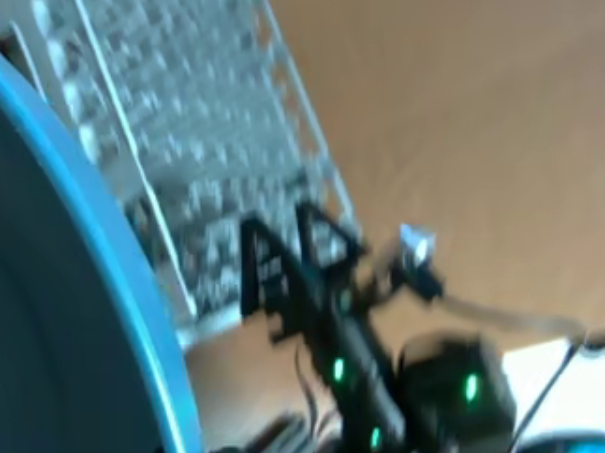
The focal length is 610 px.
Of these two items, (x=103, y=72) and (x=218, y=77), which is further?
(x=218, y=77)

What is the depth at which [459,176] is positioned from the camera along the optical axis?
3.046 feet

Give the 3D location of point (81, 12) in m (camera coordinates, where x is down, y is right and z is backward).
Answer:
(-0.174, -0.179, -0.479)

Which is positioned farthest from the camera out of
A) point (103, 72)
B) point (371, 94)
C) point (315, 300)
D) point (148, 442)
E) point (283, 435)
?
point (371, 94)

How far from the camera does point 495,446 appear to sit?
454 mm

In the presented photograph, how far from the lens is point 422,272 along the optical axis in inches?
17.89

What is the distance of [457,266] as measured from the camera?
36.31 inches

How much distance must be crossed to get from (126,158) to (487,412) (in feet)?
1.07

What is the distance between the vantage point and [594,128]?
34.64 inches

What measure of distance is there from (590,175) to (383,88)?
30.5 cm

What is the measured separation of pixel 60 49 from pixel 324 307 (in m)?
0.30

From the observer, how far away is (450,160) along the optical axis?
0.93 m

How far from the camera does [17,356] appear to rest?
10.9cm

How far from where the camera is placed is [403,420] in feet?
1.52

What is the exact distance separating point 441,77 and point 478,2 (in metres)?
0.11

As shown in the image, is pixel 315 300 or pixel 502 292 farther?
pixel 502 292

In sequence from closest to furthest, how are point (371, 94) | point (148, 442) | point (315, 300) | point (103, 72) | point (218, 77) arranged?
1. point (148, 442)
2. point (315, 300)
3. point (103, 72)
4. point (218, 77)
5. point (371, 94)

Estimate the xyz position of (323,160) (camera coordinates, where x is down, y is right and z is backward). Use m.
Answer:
(-0.099, 0.026, -0.943)

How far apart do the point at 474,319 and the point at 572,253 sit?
0.506 feet

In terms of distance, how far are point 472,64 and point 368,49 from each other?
0.15 meters

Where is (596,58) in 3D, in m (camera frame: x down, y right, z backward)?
(-0.216, 0.375, -0.879)

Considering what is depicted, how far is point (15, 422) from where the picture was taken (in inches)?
4.36

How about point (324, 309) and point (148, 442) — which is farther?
point (324, 309)
